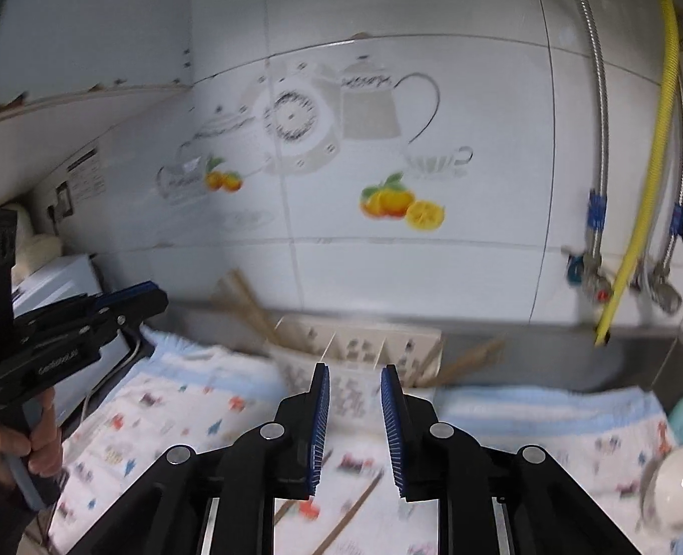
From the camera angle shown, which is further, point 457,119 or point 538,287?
point 538,287

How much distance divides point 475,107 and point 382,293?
0.865 ft

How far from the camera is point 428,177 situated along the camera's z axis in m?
0.327

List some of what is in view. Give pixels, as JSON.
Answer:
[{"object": "white appliance", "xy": [66, 281]}]

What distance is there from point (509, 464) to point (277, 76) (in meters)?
0.407

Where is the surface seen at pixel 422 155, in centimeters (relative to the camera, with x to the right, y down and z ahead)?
(8.9, -13.7, 31.8)

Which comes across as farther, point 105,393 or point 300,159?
point 105,393

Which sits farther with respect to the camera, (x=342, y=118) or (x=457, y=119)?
(x=342, y=118)

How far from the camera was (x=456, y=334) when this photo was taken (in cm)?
38.2

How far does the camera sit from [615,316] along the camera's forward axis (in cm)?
31.4

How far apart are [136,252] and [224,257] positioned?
0.236 m

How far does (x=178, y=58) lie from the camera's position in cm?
29.8

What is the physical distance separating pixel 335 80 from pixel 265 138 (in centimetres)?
11.5

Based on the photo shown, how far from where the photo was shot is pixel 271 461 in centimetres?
6.7

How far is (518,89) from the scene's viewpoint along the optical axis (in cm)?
24.9

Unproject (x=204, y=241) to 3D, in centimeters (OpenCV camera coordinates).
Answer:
(-21.8, -5.9, 45.6)

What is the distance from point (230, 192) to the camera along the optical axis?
40.4 cm

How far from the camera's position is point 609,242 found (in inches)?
11.10
